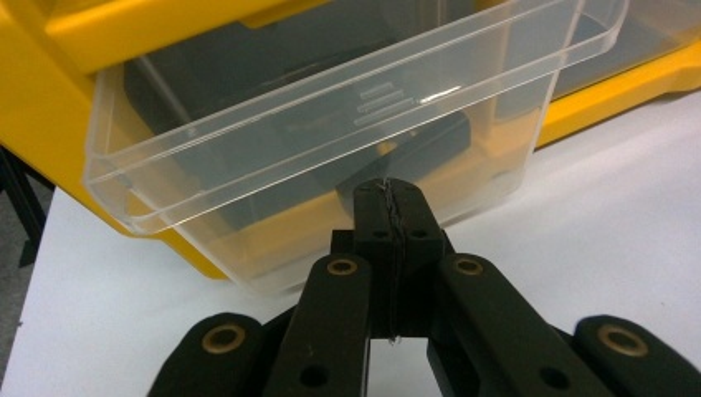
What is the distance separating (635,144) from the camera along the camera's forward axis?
6.69 inches

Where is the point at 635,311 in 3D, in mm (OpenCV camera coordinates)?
(103, 41, 129)

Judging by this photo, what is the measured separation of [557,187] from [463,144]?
0.077m

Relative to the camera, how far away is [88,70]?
0.083m

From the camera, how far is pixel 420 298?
8.2cm

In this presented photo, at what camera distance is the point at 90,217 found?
209 millimetres

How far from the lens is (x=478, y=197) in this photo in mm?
159

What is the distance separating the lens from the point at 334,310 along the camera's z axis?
6.1 cm

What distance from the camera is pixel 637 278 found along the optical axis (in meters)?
0.135

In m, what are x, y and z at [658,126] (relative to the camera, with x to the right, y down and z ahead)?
(0.150, -0.035, 0.174)

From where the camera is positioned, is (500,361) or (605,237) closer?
(500,361)

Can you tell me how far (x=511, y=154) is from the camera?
0.136 m

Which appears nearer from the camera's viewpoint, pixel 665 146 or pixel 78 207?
pixel 665 146

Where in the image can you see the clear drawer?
[331, 141]

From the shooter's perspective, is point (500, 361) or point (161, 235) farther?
point (161, 235)

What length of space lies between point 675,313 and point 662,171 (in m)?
0.067

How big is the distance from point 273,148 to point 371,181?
0.041 metres

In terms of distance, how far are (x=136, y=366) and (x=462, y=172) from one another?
6.13 inches
